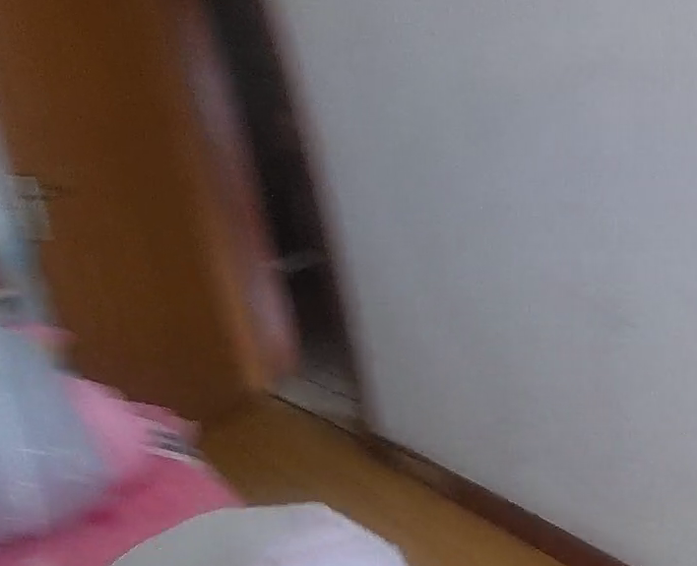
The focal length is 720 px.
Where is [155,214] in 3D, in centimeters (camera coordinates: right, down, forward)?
(-62.4, -23.8, 236.0)

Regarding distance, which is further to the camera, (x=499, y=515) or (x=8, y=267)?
(x=8, y=267)

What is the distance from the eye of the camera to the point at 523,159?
4.113 ft

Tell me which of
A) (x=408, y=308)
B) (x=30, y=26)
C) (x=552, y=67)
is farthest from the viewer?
(x=30, y=26)

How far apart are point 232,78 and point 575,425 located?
1788 millimetres

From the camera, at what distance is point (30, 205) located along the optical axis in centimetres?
205.1

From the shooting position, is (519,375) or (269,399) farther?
(269,399)

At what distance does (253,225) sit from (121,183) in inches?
20.56

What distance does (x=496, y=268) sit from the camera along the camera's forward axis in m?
1.41

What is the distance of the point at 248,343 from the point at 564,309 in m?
1.55

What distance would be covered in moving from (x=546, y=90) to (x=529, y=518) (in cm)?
89.1

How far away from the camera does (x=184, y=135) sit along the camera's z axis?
2.46m

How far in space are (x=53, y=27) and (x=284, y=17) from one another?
2.732 feet

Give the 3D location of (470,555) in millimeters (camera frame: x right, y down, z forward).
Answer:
(284, 580, 1524)

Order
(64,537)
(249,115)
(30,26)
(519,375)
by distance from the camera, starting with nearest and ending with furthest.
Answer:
(64,537)
(519,375)
(30,26)
(249,115)

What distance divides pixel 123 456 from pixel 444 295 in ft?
3.07

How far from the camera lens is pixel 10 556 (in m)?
0.69

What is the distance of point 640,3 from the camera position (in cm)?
93.6

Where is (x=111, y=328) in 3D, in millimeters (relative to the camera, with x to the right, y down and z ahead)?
(-749, 134, 2251)

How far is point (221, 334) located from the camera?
2551mm

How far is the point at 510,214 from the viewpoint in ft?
4.37

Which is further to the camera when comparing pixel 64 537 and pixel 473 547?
pixel 473 547

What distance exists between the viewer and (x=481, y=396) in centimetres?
155.9
